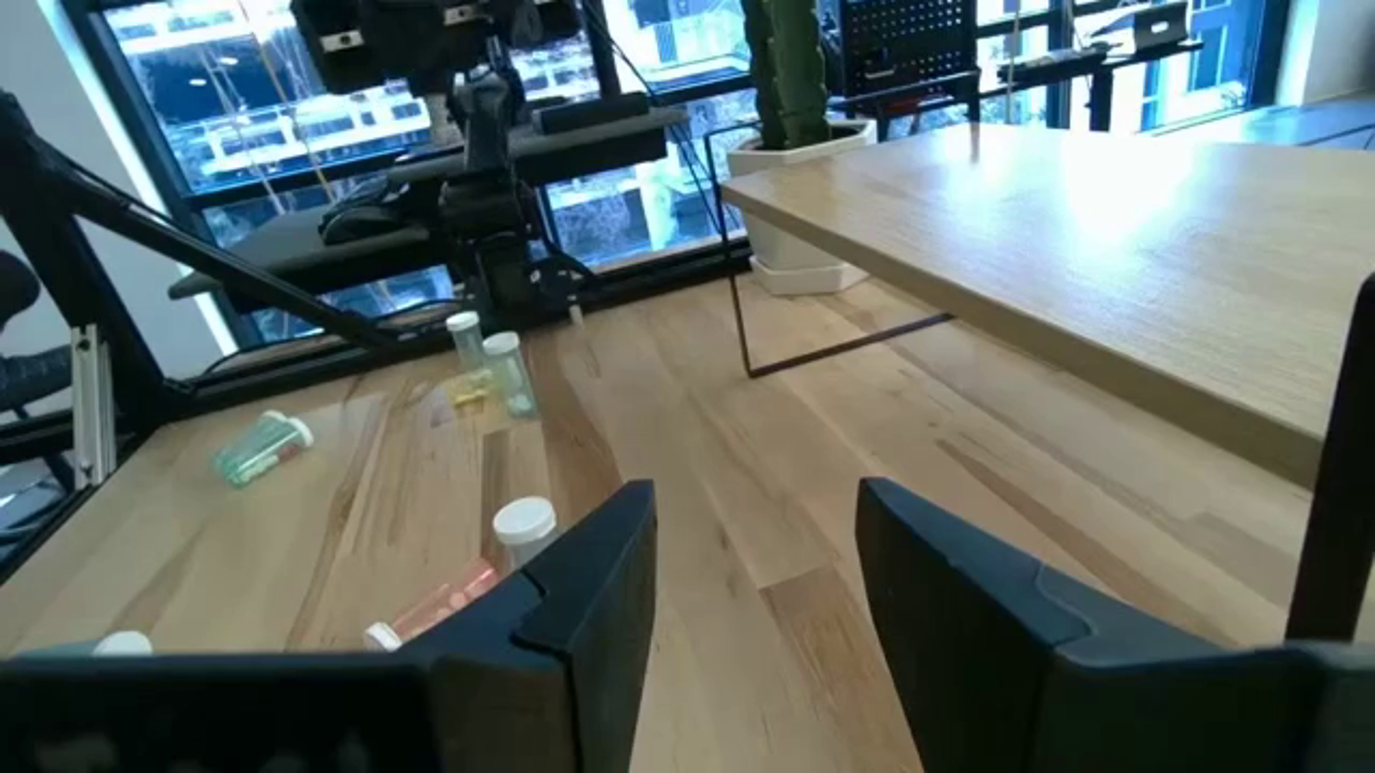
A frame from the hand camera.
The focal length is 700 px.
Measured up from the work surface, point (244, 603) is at 0.0 cm.
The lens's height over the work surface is 22.8 cm.
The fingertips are 16.3 cm off the work surface.
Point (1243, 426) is 14.3 cm above the work surface.
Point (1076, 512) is 0.0 cm above the work surface.
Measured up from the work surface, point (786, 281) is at 1.7 cm.
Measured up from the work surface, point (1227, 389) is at 14.7 cm.
